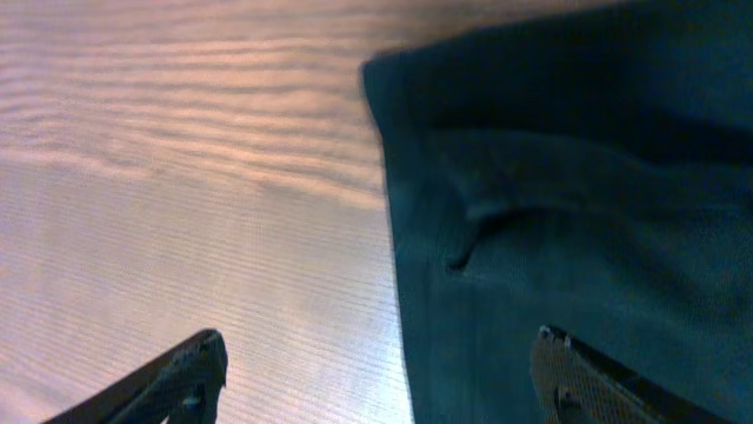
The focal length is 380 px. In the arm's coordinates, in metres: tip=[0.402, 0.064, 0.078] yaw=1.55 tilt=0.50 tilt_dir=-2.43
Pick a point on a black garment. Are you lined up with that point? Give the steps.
Black garment: pixel (566, 123)
Where the gripper would land: (442, 269)
Offset right in the picture ≈ 0.050 m
Offset up in the picture ≈ 0.065 m
Picture right, in the arm's axes = (cos(yaw), sin(yaw)) = (cos(1.55), sin(1.55)) = (0.021, 1.000)
Picture up, in the arm's axes = (-sin(yaw), cos(yaw)) = (-1.000, 0.021)
Move = offset right × picture right + offset up × picture up = 0.050 × (0.021, 1.000) + 0.065 × (-1.000, 0.021) = (-0.064, 0.051) m
Goal = tip + move = (0.402, 0.064) + (-0.064, 0.051) = (0.338, 0.115) m
Length of the move = √((-0.064)² + 0.051²) = 0.082 m
Lined up (within 0.02 m)? 0.082 ≥ 0.02, so no
